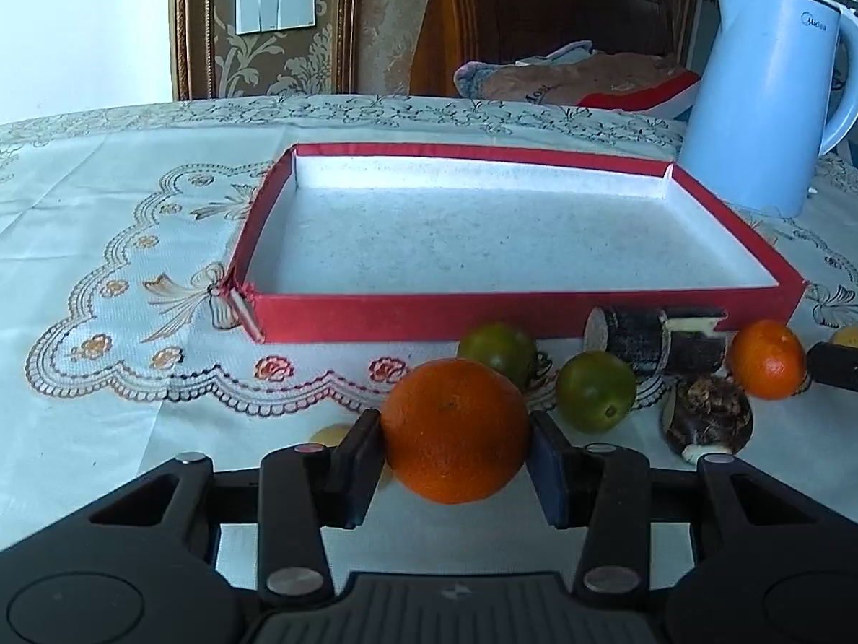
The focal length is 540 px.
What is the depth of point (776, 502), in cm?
7.6
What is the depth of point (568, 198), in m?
0.420
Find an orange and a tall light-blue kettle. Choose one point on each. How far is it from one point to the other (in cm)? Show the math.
Orange: at (454, 423), depth ≈ 13.3 cm
Tall light-blue kettle: at (758, 133), depth ≈ 44.8 cm
Gap across the image ≈ 34.8 cm
Depth gap = 44.8 - 13.3 = 31.5 cm
Total distance = √(gap across the image² + depth gap²) = √(34.8² + 31.5²) = 46.9 cm
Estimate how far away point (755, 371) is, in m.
0.240
